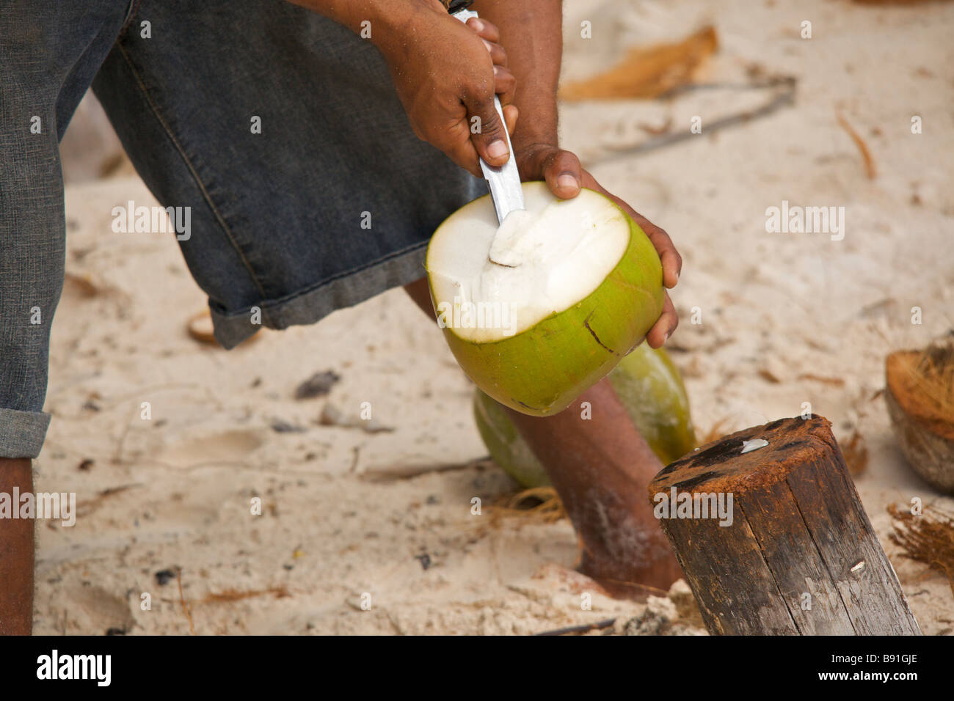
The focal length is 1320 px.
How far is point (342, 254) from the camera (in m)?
1.19
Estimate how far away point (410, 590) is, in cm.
126.7
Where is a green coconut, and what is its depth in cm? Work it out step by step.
Pixel: (543, 295)
Edge pixels: (438, 317), (661, 268)
Apparent size = sqrt((661 - 438)^2 + (317 - 268)^2) = 228 px
Actual size: about 16.6 cm
Depth = focal length * actual size / apparent size = 1320 * 16.6 / 228 = 96.1 cm
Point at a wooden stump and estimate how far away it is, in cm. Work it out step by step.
Pixel: (778, 537)
Edge pixels: (681, 459), (918, 634)
Apparent size = sqrt((918 - 681)^2 + (634 - 459)^2) = 295 px
Actual size: about 21.4 cm
Depth = focal length * actual size / apparent size = 1320 * 21.4 / 295 = 95.8 cm
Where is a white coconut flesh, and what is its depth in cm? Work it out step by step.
Pixel: (522, 260)
Edge pixels: (434, 295), (627, 218)
Apparent size = sqrt((627 - 434)^2 + (295 - 218)^2) = 208 px
Actual size: about 15.2 cm
Depth = focal length * actual size / apparent size = 1320 * 15.2 / 208 = 96.5 cm
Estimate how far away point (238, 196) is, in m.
1.15
